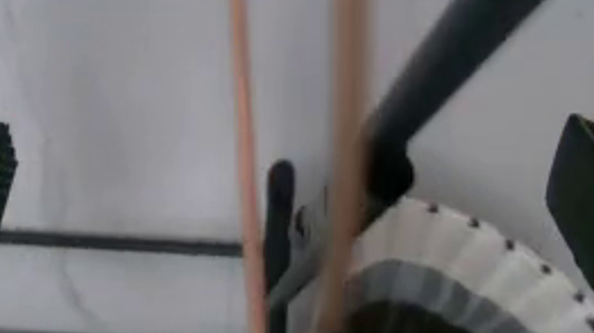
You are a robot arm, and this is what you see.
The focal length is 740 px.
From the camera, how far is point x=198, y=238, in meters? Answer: Approx. 1.080 meters
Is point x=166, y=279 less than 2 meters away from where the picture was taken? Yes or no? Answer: Yes
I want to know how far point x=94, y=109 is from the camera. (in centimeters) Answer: Approx. 109.0 centimeters
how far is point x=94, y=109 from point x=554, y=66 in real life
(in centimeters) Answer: Approx. 73.1 centimeters
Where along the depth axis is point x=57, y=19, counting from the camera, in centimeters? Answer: Approx. 110.0 centimeters
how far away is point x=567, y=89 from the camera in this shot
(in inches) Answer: Approx. 47.7 inches
